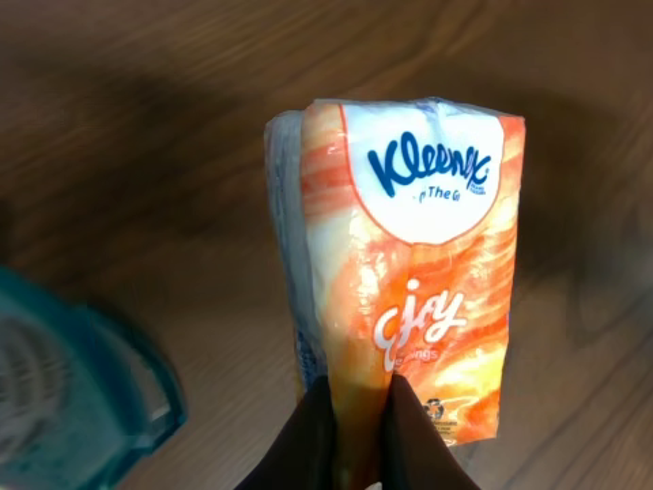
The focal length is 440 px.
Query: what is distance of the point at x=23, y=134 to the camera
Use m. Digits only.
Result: 0.256
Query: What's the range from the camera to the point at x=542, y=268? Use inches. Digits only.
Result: 11.9
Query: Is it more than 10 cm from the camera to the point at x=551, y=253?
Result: yep
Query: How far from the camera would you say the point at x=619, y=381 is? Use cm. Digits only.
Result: 29.2
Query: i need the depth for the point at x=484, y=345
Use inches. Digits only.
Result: 4.0
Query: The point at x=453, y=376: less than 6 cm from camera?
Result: nope
